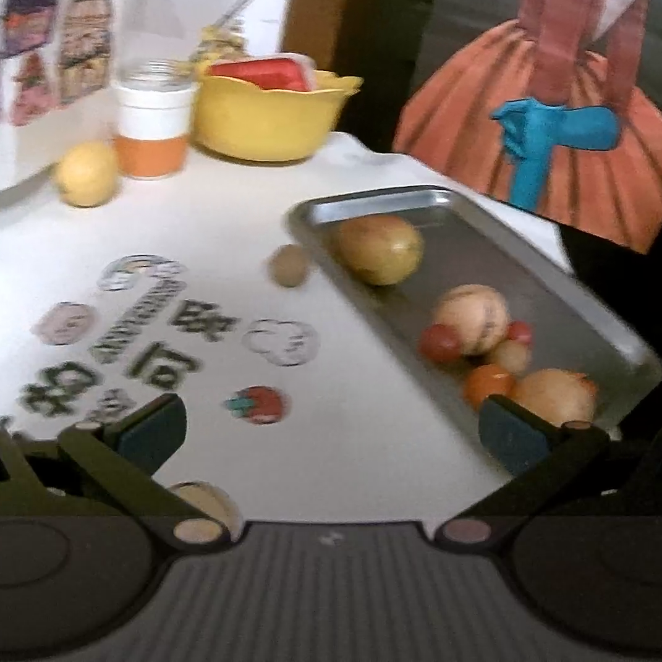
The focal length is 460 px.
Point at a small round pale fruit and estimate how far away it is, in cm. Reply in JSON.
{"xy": [477, 311], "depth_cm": 27.2}
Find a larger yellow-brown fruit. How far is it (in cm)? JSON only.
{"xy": [381, 250], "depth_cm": 30.9}
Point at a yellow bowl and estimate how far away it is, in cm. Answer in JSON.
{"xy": [240, 119], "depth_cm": 43.3}
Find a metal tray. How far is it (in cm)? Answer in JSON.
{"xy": [467, 247], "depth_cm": 40.8}
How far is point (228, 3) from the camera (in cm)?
51.6
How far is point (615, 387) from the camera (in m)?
0.283
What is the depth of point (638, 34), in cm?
60.0
